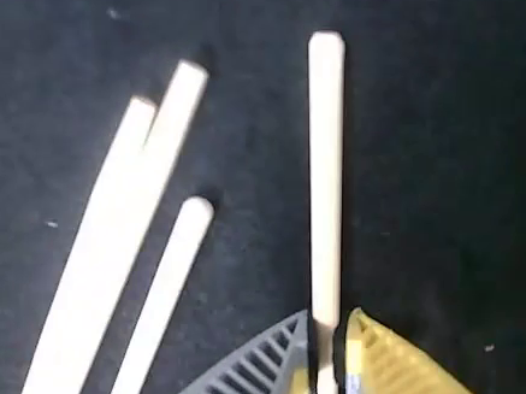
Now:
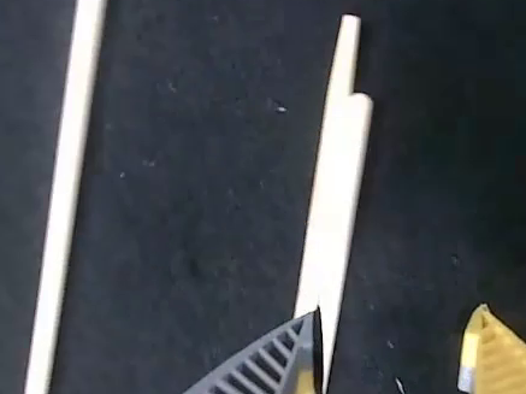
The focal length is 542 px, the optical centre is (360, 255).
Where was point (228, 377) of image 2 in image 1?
on the gripper
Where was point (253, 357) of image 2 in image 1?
on the gripper
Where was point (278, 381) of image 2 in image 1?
on the gripper
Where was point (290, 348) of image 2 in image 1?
on the gripper
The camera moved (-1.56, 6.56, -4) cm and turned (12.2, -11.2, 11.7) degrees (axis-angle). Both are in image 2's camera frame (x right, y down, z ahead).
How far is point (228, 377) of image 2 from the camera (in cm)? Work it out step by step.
Same point in image 1: it moves with the camera, so can't triangulate
Depth by eye ≈ 10.9 cm
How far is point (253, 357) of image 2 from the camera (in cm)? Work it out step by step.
Same point in image 1: it moves with the camera, so can't triangulate
Depth by eye ≈ 11.6 cm
